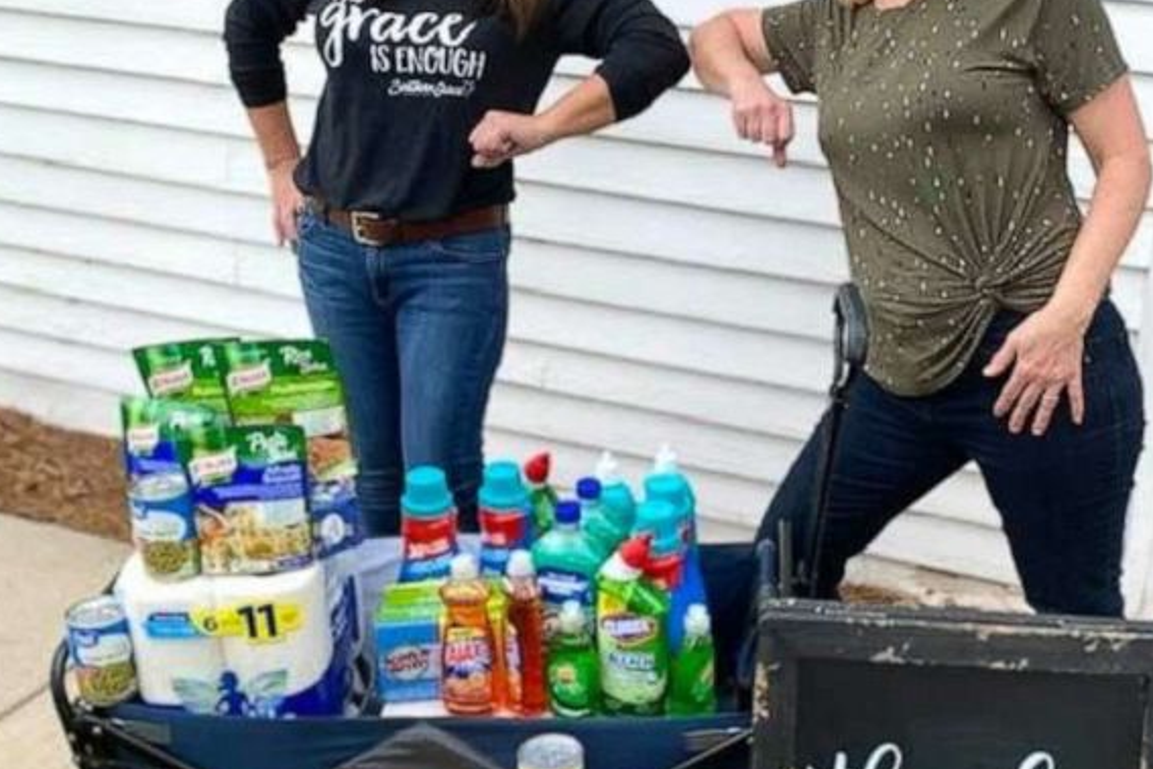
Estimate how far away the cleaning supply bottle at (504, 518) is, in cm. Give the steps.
Edge pixels: (500, 459), (500, 576)
Actual size: about 17.3 cm
Apparent size = 576 - 459 = 117 px
Focal length: about 1600 px
Depth = focal length * actual size / apparent size = 1600 * 17.3 / 117 = 236.6 cm
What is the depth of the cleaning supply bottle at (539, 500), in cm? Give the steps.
Edge pixels: (536, 452), (545, 533)
Actual size: about 12.6 cm
Apparent size = sqrt((545 - 536)^2 + (533 - 452)^2) = 81 px
Depth = focal length * actual size / apparent size = 1600 * 12.6 / 81 = 248.9 cm
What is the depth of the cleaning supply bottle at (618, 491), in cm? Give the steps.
Edge pixels: (605, 453), (624, 538)
Actual size: about 12.9 cm
Apparent size = sqrt((624 - 605)^2 + (538 - 453)^2) = 87 px
Depth = focal length * actual size / apparent size = 1600 * 12.9 / 87 = 237.2 cm
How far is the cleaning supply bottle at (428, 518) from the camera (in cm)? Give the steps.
Edge pixels: (430, 466), (427, 581)
Actual size: about 16.8 cm
Apparent size = sqrt((430 - 427)^2 + (581 - 466)^2) = 115 px
Depth = focal length * actual size / apparent size = 1600 * 16.8 / 115 = 233.7 cm
